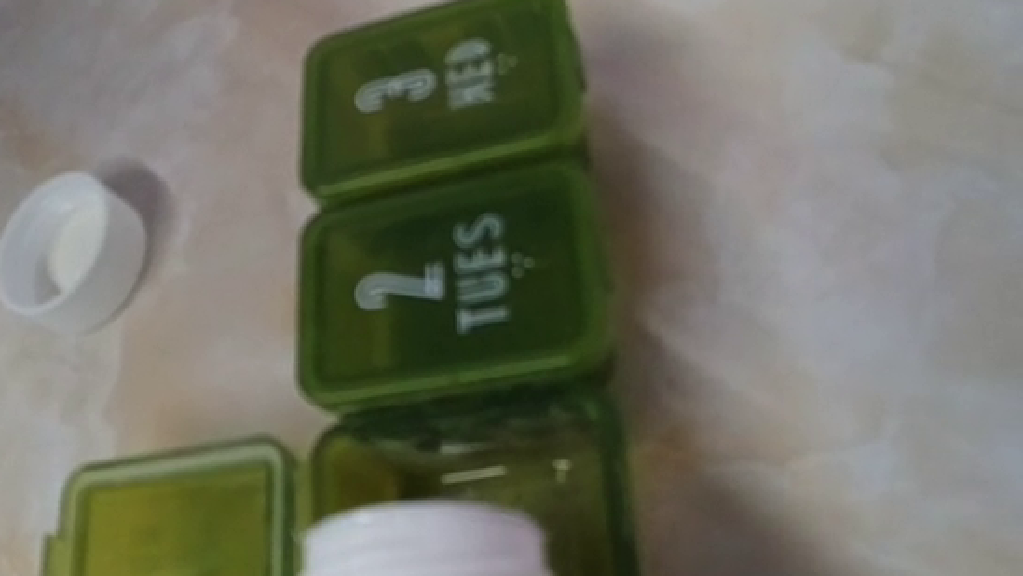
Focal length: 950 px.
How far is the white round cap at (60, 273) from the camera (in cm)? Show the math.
Real size ≈ 2.8 cm
Edge pixels: (37, 321), (105, 186)
Size in pixels = √((105 − 37)² + (321 − 186)²) = 151 px
Depth = focal length × real size ÷ size in pixels = 950 × 2.8 ÷ 151 = 17.6 cm
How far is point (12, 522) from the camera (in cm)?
16.5
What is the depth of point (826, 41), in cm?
13.4
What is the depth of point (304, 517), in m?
0.12
